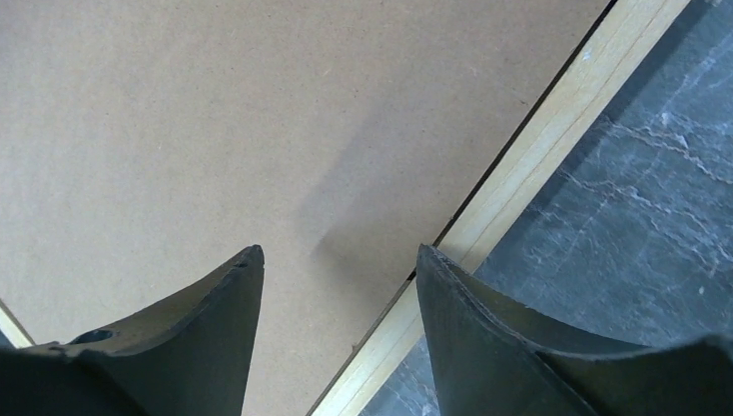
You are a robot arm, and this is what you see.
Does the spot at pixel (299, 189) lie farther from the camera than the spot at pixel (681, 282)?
Yes.

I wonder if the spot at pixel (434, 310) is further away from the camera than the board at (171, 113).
No.

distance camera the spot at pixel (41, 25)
Approx. 22.1 cm.

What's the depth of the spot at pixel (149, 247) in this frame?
Approx. 21.2 cm.

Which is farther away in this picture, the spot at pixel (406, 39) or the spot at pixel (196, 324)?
The spot at pixel (406, 39).

